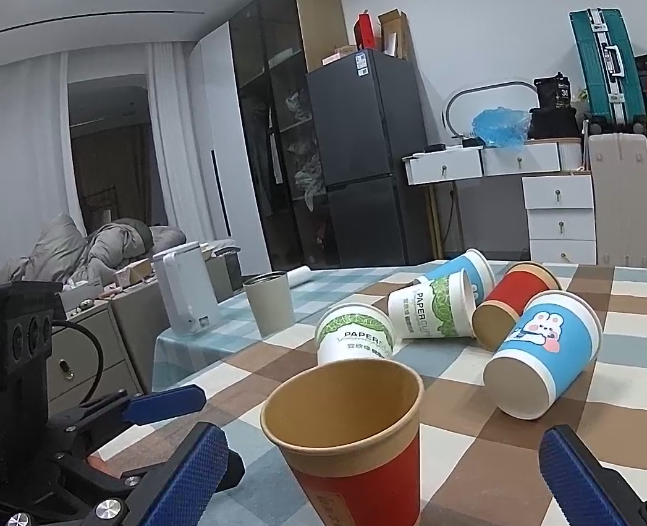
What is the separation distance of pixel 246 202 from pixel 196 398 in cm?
318.6

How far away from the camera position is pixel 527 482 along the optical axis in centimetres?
17.1

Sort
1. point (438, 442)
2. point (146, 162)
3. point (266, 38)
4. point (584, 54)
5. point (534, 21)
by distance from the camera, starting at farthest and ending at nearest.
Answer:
point (146, 162)
point (266, 38)
point (534, 21)
point (584, 54)
point (438, 442)

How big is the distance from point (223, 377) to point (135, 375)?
87.6 centimetres

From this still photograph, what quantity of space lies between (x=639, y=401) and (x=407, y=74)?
8.250ft

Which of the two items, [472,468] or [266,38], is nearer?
[472,468]

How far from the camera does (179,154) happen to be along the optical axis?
11.109 ft

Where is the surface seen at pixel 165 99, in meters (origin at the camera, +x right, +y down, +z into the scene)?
(-1.584, -1.644, 3.273)

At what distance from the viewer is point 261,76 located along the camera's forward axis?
9.488 feet

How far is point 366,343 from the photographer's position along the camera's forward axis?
0.300 metres

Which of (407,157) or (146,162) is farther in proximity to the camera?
(146,162)

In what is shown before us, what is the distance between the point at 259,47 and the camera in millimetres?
2831

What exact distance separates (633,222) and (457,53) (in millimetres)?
1533

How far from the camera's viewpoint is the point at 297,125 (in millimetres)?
2774

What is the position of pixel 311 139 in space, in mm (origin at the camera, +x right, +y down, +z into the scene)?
(-111, -920, 2720)

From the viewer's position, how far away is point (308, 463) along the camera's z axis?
0.134 meters

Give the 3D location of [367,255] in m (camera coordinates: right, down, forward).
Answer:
(0.286, -0.049, 2.447)

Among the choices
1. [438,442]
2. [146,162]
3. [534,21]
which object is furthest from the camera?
[146,162]

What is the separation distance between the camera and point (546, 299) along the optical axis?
0.264 meters

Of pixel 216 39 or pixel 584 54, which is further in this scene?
pixel 216 39

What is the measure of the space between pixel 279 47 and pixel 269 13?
0.379 m

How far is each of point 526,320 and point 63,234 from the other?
2221 millimetres

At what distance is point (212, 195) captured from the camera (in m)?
3.555
